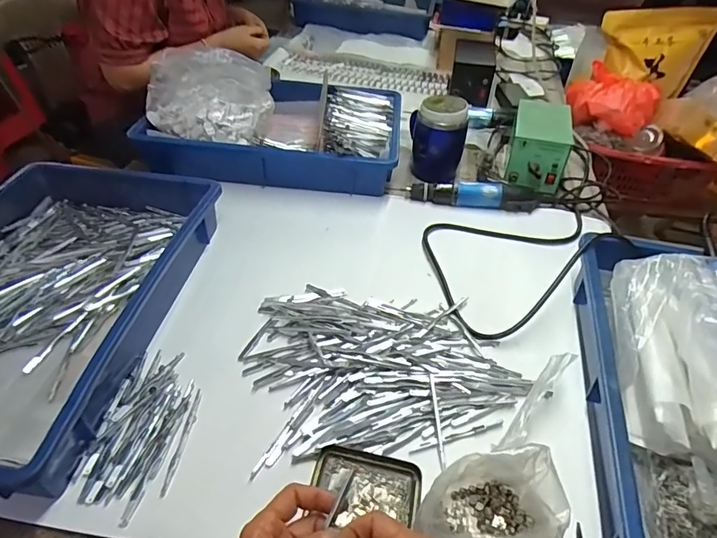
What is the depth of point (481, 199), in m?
0.729
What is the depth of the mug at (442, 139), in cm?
79.8
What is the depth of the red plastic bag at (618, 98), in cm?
92.7
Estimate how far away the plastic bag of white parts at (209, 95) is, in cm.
76.2
